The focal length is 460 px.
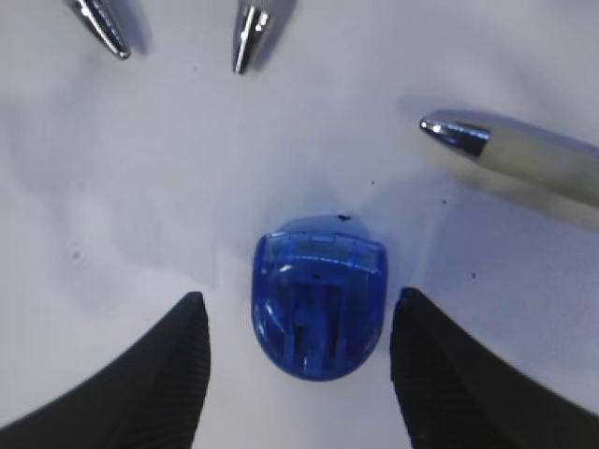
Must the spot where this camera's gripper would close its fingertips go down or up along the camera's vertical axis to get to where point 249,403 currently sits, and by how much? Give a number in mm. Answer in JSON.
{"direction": "down", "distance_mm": 41}

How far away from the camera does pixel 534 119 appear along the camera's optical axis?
121 mm

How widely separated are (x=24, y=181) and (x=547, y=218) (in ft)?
0.503

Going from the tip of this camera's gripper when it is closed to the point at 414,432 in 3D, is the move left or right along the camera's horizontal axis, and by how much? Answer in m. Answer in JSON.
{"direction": "right", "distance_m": 0.026}

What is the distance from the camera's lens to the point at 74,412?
0.224 feet

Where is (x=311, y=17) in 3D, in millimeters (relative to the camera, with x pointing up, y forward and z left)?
(49, 120, -3)

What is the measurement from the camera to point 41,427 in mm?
64

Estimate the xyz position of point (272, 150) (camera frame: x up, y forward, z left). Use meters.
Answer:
(0.016, 0.131, 0.008)

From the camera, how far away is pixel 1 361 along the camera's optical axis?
161 mm

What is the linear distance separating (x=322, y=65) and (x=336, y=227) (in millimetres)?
46

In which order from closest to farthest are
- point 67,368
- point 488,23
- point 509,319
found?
point 488,23 → point 509,319 → point 67,368

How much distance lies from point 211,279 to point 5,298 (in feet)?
0.233

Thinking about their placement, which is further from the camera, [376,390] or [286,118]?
[376,390]

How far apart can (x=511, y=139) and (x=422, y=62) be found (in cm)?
3.0

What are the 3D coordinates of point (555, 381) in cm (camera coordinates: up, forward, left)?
(-5.4, 14.3, -7.8)

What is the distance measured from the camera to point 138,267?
146 mm

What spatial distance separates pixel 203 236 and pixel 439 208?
0.231ft

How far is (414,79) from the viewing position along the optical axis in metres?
0.122

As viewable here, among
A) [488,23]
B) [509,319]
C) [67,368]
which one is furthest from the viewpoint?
[67,368]

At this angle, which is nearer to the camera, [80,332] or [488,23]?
[488,23]

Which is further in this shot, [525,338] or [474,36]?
[525,338]

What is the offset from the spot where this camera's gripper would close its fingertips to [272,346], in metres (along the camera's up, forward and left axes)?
(-0.013, 0.006, 0.007)

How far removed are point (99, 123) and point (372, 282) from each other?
0.090m

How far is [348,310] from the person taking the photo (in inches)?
4.89

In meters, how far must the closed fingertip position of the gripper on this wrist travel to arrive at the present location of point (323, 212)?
0.028

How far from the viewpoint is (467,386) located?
2.95 inches

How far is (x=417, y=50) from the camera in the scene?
0.119m
